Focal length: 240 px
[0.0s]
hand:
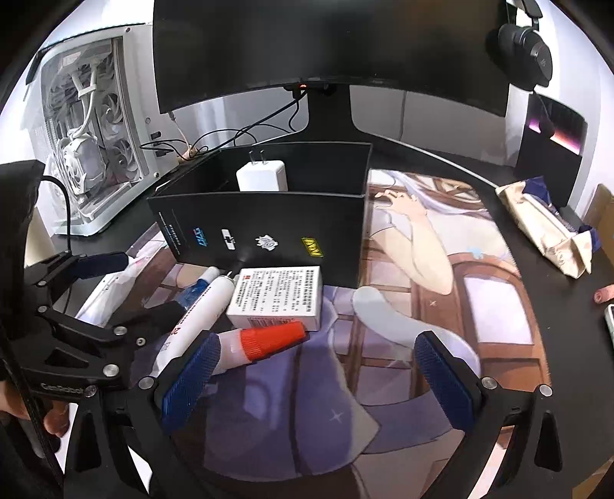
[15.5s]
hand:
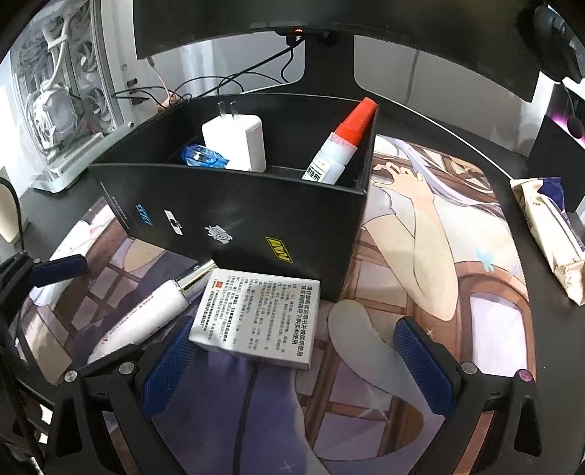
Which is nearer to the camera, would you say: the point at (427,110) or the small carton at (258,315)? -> the small carton at (258,315)
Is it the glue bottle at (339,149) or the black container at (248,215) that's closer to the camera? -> the black container
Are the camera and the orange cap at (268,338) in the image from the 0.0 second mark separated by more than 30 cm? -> no
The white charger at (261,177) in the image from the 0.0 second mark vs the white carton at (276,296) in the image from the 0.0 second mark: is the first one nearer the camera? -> no
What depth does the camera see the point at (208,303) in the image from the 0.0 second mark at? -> approx. 13.1 cm
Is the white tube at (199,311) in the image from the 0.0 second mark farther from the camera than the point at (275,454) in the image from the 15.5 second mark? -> yes
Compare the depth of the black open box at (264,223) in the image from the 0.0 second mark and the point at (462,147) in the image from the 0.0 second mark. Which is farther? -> the point at (462,147) in the image from the 0.0 second mark
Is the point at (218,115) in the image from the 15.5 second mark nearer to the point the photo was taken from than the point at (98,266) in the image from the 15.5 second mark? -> no
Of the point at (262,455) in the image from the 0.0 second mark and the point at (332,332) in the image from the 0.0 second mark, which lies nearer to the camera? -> the point at (262,455) in the image from the 0.0 second mark
